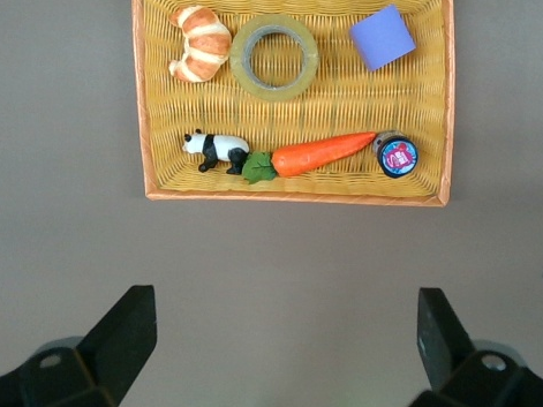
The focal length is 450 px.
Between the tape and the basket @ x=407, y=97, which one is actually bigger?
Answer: basket
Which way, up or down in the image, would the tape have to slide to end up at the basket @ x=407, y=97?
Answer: down
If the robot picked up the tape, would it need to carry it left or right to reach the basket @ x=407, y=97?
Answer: right
